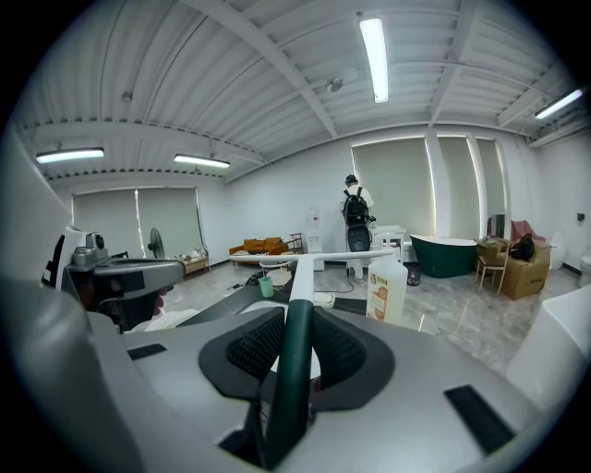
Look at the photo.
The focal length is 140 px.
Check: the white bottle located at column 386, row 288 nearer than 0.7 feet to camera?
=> no
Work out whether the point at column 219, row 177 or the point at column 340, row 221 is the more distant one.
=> the point at column 219, row 177
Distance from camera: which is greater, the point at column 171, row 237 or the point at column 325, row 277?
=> the point at column 171, row 237
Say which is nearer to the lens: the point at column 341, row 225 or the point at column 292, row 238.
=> the point at column 341, row 225
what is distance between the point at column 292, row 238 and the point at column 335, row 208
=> about 4.4 feet
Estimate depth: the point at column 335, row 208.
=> about 10.1 feet
